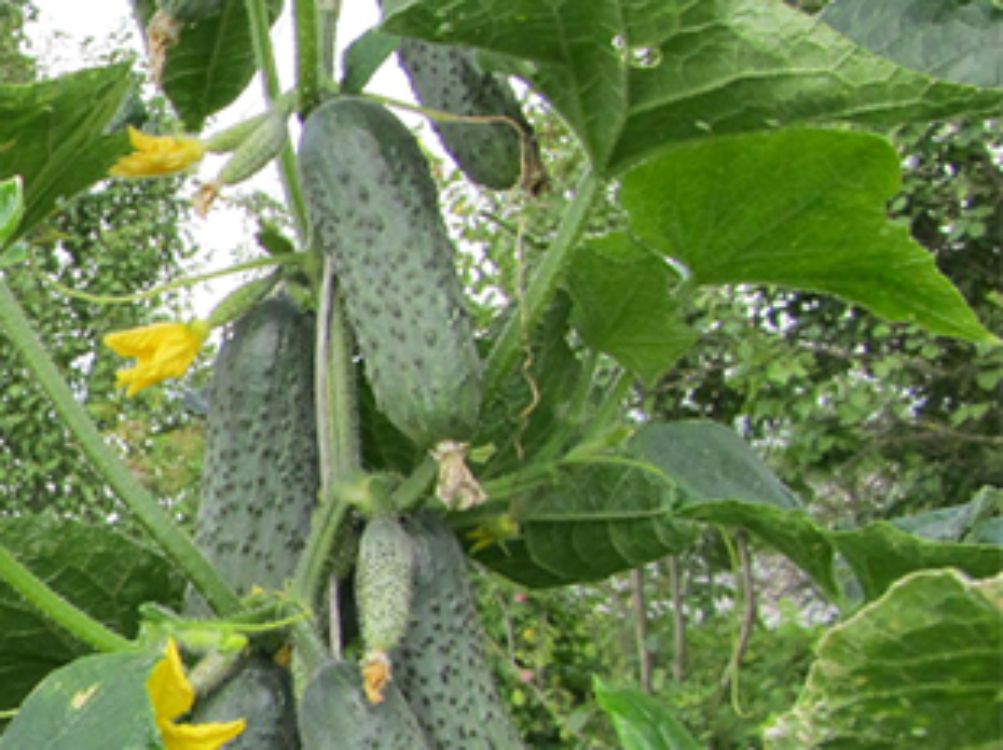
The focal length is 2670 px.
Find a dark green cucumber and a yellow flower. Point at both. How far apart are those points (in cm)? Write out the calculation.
Dark green cucumber: at (393, 266), depth: about 76.8 cm
Yellow flower: at (173, 738), depth: about 73.6 cm
Gap across the image: about 14.6 cm
Depth gap = 76.8 - 73.6 = 3.2 cm
Distance = sqrt(gap across the image^2 + depth gap^2) = sqrt(14.6^2 + 3.2^2) = 14.9 cm
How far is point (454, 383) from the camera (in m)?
0.75
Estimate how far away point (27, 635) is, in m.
0.86
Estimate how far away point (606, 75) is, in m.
0.75
